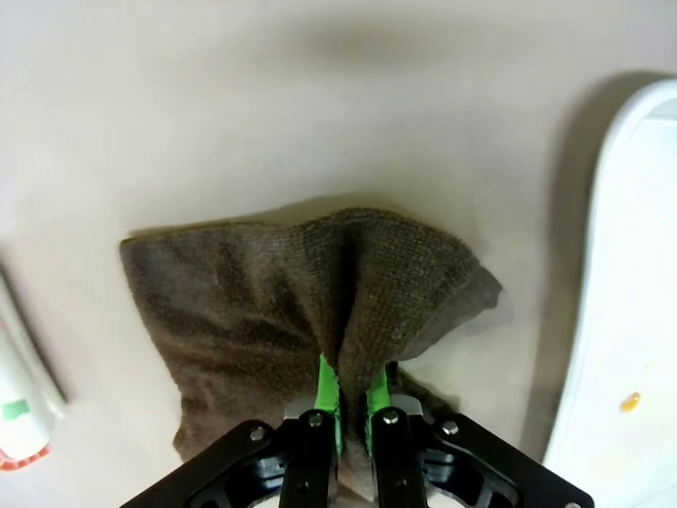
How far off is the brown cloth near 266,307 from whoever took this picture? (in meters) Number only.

0.134

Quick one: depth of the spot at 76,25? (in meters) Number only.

0.111

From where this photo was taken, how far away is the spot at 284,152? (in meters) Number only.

0.132

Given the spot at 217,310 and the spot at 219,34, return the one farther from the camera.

spot at 217,310

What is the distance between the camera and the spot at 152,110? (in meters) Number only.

0.127

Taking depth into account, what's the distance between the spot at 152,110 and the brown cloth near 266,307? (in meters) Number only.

0.086

